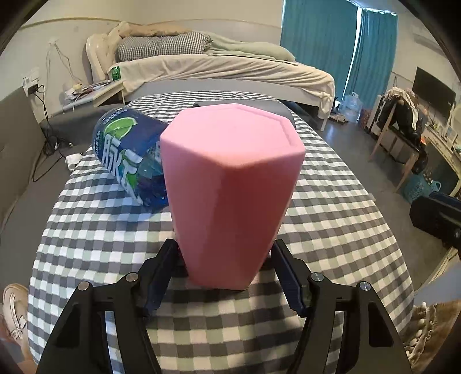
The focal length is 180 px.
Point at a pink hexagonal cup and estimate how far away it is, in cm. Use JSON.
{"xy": [232, 160], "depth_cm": 4.6}
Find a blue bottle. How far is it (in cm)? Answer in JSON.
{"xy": [125, 135], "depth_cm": 11.4}
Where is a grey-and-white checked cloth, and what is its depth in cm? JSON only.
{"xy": [98, 236], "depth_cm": 12.1}
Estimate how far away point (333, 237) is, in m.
0.14
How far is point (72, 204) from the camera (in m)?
0.14
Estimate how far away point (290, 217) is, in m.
0.15
